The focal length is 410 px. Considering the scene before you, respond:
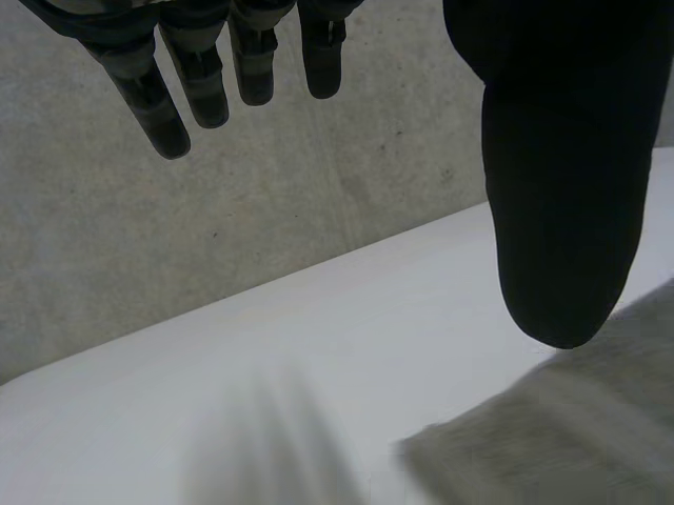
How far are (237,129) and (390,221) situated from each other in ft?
0.974

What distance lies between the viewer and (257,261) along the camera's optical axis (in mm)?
667

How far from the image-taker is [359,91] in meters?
0.674

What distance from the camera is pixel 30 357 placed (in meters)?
0.583

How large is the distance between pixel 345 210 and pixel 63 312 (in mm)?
451

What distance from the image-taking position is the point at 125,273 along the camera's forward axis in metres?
0.606

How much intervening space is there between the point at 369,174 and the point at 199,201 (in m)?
0.280

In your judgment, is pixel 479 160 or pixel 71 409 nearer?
pixel 71 409

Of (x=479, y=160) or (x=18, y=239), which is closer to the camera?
(x=18, y=239)

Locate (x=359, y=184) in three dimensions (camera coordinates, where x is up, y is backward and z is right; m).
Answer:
(0.121, -0.702, 0.037)

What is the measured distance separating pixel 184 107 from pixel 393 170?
347mm

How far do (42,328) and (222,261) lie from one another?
0.872 ft

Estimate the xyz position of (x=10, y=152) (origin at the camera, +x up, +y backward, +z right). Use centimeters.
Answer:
(13.6, -53.5, -42.8)

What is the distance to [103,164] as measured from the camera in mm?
572

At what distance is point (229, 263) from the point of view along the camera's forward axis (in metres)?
0.653

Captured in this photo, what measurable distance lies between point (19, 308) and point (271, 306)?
0.350m

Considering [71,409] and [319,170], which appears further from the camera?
[319,170]

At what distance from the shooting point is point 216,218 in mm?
635

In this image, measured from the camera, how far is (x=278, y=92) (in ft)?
2.075

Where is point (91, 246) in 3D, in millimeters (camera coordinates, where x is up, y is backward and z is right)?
(13, -585, -352)

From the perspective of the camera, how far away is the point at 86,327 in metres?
0.601
